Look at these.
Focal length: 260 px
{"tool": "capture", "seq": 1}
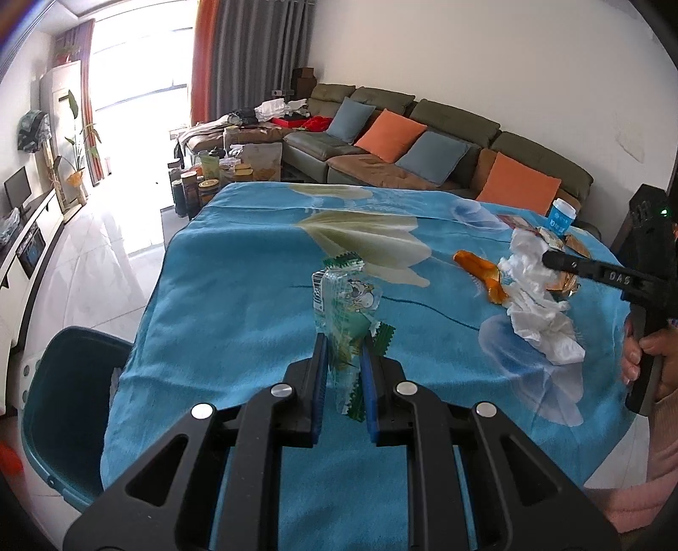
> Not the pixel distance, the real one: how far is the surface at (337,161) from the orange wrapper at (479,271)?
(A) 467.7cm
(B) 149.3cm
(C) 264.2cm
B
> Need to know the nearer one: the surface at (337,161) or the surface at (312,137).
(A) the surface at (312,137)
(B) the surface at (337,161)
B
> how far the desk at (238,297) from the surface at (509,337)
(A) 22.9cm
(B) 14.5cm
A
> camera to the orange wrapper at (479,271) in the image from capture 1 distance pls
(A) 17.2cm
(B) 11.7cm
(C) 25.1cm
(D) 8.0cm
C
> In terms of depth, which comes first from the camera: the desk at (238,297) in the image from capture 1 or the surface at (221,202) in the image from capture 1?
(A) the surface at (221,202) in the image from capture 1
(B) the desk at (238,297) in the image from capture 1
B
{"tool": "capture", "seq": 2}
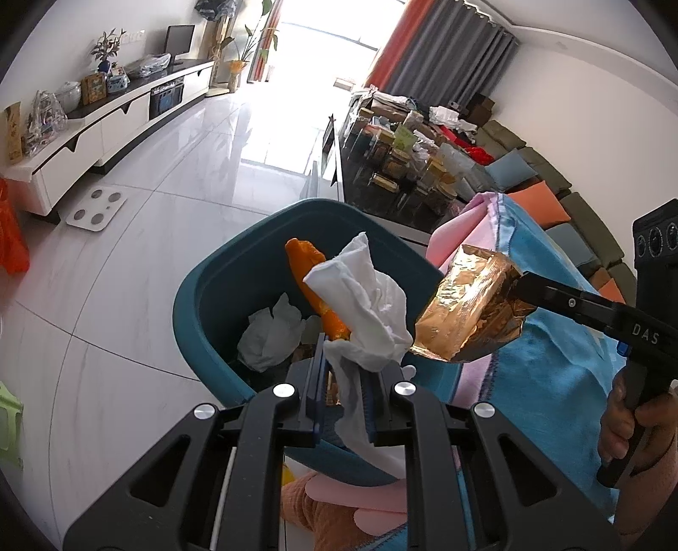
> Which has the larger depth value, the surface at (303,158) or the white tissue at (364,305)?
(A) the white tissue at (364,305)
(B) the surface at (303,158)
B
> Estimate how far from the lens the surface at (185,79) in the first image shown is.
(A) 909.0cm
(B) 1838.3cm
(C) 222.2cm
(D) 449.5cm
C
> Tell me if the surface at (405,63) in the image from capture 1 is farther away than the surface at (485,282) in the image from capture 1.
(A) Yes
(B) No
A
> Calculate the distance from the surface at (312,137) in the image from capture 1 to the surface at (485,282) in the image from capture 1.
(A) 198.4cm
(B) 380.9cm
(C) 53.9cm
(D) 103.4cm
A
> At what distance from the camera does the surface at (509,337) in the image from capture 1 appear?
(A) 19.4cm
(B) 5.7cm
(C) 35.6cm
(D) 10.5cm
A
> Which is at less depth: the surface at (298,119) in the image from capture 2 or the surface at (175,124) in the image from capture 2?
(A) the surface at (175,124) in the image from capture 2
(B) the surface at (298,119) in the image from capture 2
A
